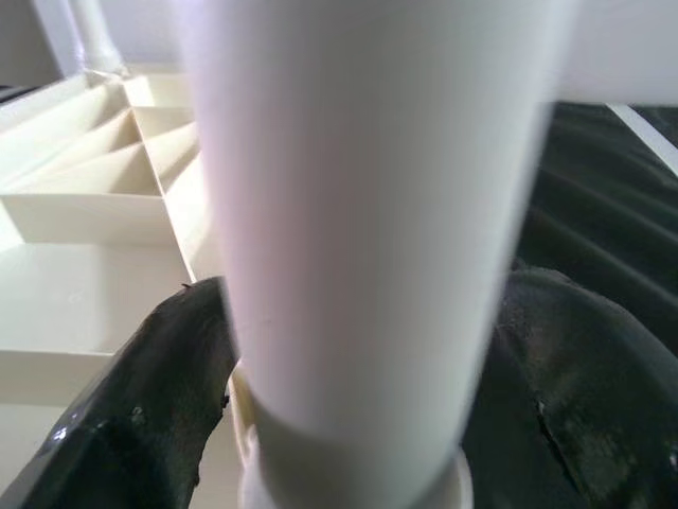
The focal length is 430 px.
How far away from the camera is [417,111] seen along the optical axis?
6.1 cm

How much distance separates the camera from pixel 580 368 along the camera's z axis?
69mm

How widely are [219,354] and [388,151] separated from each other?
44 mm

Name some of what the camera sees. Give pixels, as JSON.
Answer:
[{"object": "white leg", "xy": [360, 212]}]

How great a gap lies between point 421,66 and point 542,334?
0.164 feet

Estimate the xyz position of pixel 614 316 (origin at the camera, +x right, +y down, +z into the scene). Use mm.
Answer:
(45, 11, 69)

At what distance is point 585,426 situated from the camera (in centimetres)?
6.6

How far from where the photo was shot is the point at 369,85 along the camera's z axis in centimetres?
5.7

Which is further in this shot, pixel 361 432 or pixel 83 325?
pixel 83 325

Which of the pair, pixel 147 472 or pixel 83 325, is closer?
pixel 147 472

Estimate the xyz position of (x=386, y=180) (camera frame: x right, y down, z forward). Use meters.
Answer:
(0.007, -0.010, 0.061)

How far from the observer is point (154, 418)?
6.1cm

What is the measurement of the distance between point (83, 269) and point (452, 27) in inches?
9.95

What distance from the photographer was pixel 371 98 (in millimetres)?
57

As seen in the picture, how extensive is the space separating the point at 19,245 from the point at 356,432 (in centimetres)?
29.3

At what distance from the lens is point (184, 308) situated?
7.4cm

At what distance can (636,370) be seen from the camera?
61 millimetres

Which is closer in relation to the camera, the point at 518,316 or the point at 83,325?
the point at 518,316
